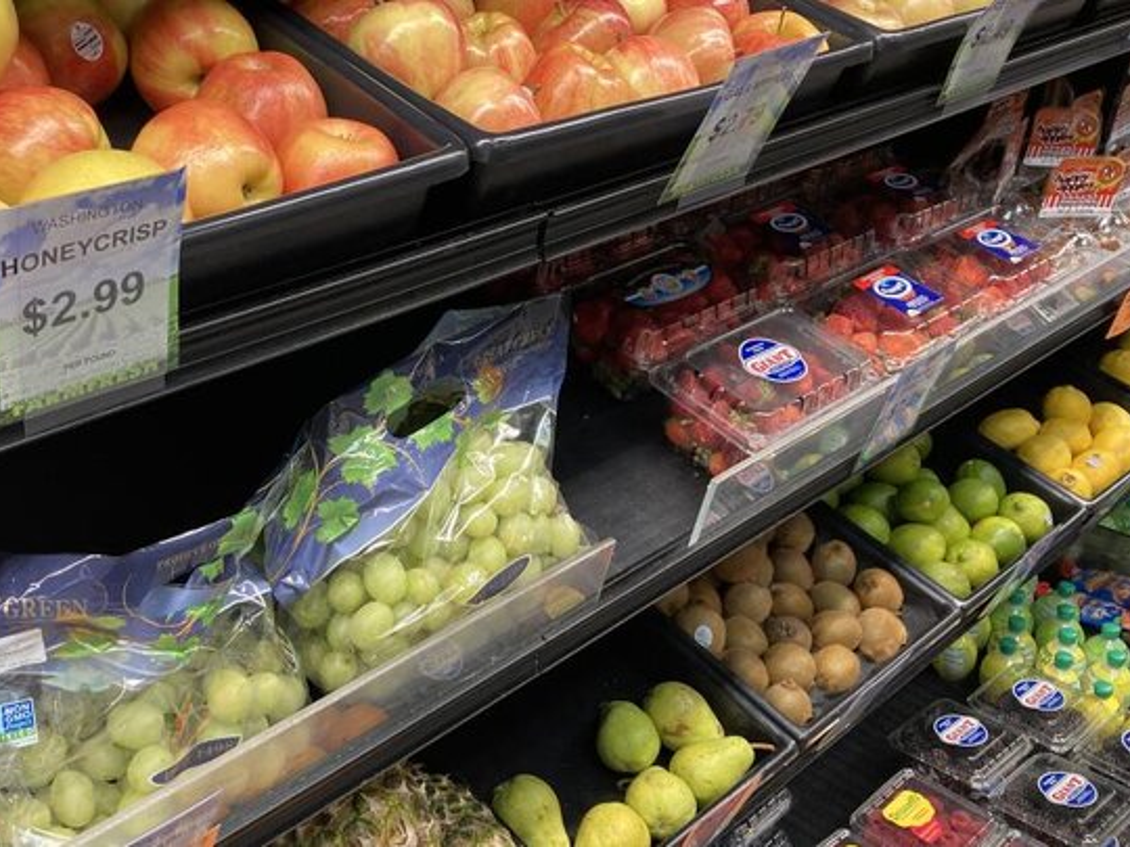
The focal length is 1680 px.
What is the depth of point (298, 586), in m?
1.013
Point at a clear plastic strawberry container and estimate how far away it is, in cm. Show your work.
Position in the image: (758, 387)
Edge pixels: (666, 423), (861, 352)
Size in pixels = sqrt((861 - 666)^2 + (423 - 352)^2) = 208 px
Real size ≈ 16.5 cm
Distance = focal length * real size / size in pixels = 1680 * 16.5 / 208 = 133.3 cm
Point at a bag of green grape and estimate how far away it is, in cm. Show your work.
Position in the image: (423, 490)
Edge pixels: (302, 661), (561, 310)
Size in pixels = sqrt((561 - 302)^2 + (661 - 310)^2) = 436 px
Real size ≈ 27.3 cm
Distance = focal length * real size / size in pixels = 1680 * 27.3 / 436 = 105.2 cm
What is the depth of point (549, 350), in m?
1.173
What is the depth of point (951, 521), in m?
1.701
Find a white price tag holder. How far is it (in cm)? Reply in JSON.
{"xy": [76, 295], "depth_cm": 73.6}
